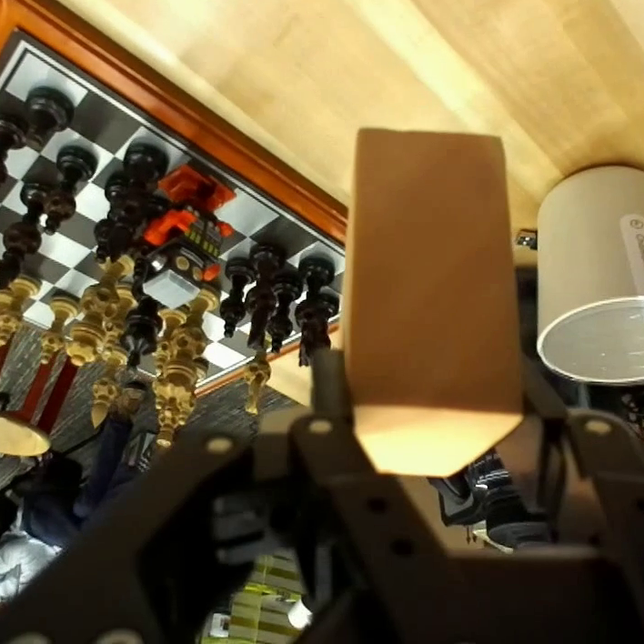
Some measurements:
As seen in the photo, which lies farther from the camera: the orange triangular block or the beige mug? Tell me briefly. The beige mug.
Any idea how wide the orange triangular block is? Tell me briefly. 4.0 centimetres or so.
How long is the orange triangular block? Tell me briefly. 8.7 centimetres, roughly.
